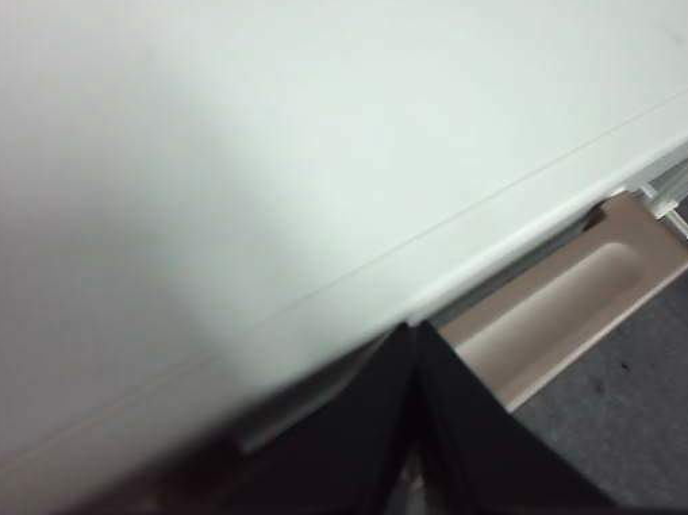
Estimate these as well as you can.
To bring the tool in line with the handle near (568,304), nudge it right.
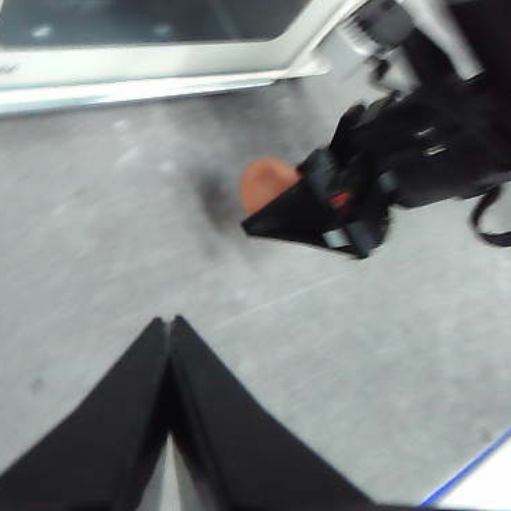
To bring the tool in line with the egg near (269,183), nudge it right.
